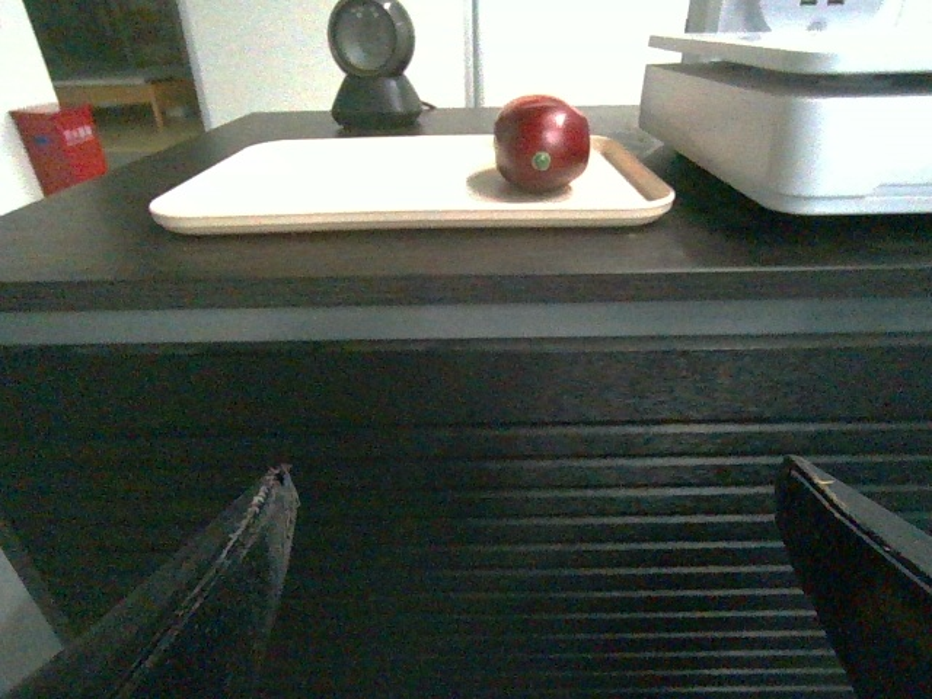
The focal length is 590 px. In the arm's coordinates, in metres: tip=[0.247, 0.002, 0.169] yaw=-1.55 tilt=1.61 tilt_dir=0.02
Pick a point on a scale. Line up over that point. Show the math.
Scale: at (794, 130)
Going straight down, the gripper lands at: (523, 642)
Gap right in the picture ≈ 0.141 m
Gap up in the picture ≈ 0.216 m
Picture right, in the arm's axes = (cos(yaw), sin(yaw)) = (cos(-1.55), sin(-1.55)) = (0.021, -1.000)
Picture up, in the arm's axes = (-sin(yaw), cos(yaw)) = (1.000, 0.021)
Move = gap right × picture right + gap up × picture up = 0.141 × (0.021, -1.000) + 0.216 × (1.000, 0.021) = (0.219, -0.136) m
Target = tip + move = (0.247, 0.002) + (0.219, -0.136) = (0.466, -0.134) m
Length of the move = √(0.219² + (-0.136)²) = 0.258 m
Lined up before moving (within 0.02 m)? 0.258 ≥ 0.02, so no
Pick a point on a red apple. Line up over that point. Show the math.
Red apple: at (540, 143)
Going straight down, the gripper lands at: (523, 642)
Gap right in the picture ≈ 0.028 m
Gap up in the picture ≈ 0.290 m
Picture right, in the arm's axes = (cos(yaw), sin(yaw)) = (cos(-1.55), sin(-1.55)) = (0.021, -1.000)
Picture up, in the arm's axes = (-sin(yaw), cos(yaw)) = (1.000, 0.021)
Move = gap right × picture right + gap up × picture up = 0.028 × (0.021, -1.000) + 0.290 × (1.000, 0.021) = (0.291, -0.022) m
Target = tip + move = (0.247, 0.002) + (0.291, -0.022) = (0.538, -0.020) m
Length of the move = √(0.291² + (-0.022)²) = 0.292 m
Lined up before moving (within 0.02 m)? 0.292 ≥ 0.02, so no
